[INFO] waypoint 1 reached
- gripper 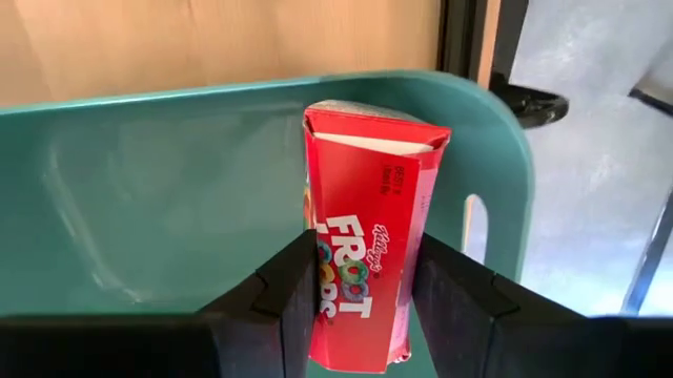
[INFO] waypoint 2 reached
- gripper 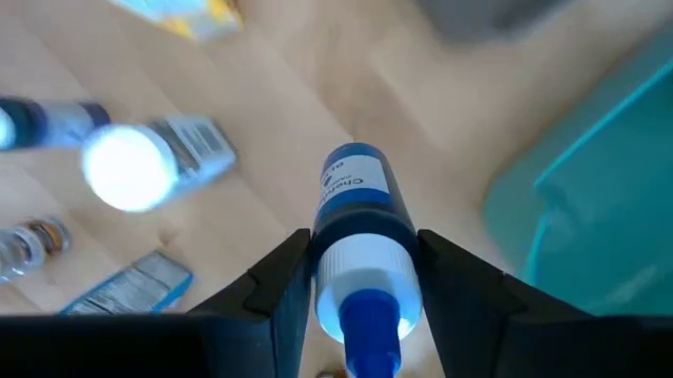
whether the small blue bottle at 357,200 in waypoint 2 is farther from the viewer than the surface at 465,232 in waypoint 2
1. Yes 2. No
2. No
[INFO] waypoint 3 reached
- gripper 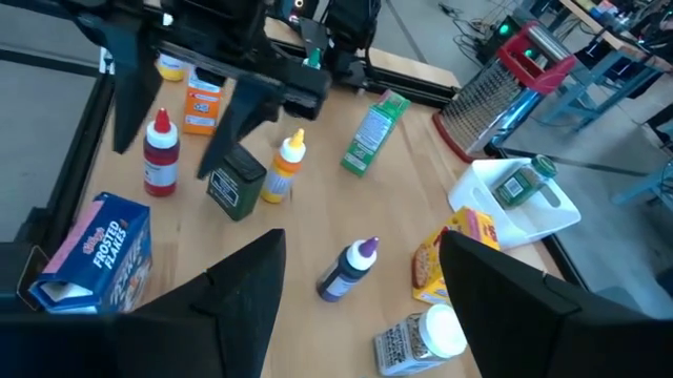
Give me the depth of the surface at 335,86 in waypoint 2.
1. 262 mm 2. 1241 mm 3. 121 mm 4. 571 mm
1. 262 mm
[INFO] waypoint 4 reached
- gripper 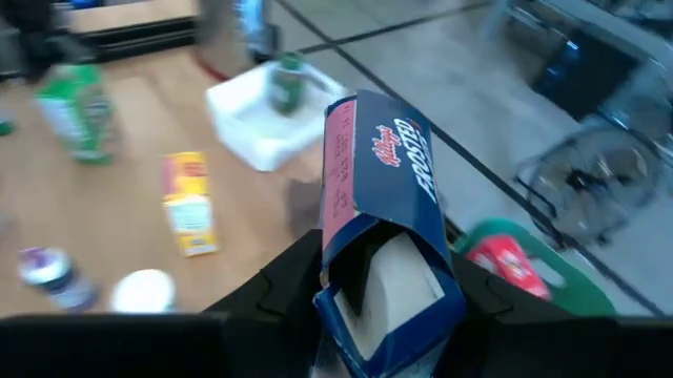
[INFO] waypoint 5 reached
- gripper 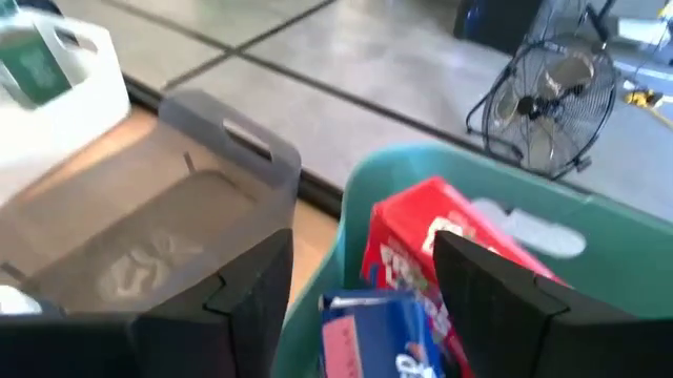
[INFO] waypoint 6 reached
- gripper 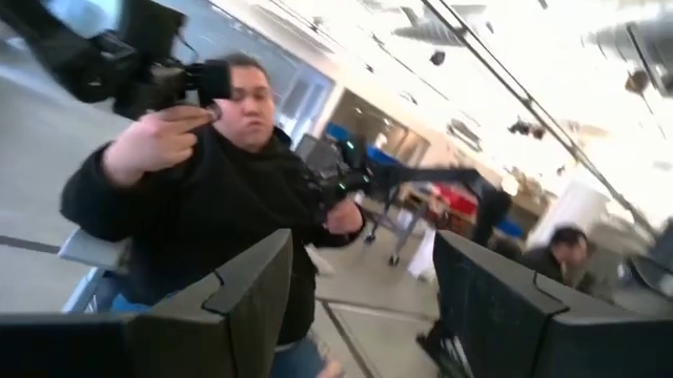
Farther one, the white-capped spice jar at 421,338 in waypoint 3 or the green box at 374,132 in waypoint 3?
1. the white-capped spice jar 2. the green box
2. the green box
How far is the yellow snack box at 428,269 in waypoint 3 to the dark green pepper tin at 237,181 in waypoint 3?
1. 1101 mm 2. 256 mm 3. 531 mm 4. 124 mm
2. 256 mm
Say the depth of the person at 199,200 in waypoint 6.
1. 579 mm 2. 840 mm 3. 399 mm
1. 579 mm
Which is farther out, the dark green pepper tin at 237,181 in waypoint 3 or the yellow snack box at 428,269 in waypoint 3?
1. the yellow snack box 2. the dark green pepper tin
1. the yellow snack box
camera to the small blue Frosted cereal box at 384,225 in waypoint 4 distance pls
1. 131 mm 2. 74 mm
2. 74 mm
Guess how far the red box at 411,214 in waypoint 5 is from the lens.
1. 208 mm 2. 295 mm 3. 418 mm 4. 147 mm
4. 147 mm
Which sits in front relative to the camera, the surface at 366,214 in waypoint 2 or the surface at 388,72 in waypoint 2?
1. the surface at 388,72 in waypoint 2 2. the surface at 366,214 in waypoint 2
2. the surface at 366,214 in waypoint 2
